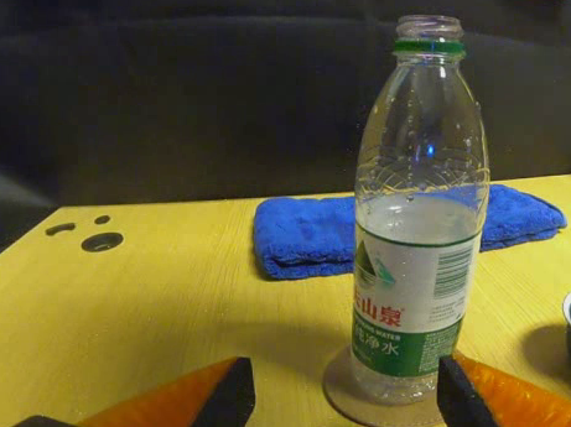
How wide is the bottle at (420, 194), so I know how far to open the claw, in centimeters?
5.6 centimeters wide.
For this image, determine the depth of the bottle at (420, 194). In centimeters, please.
The bottle at (420, 194) sits about 15.9 centimeters away.
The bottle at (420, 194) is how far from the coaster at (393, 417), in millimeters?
I'd say 154 millimeters.
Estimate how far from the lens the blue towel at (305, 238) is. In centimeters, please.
About 39.0 centimeters from the camera.
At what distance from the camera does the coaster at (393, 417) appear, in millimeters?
Around 195 millimeters.
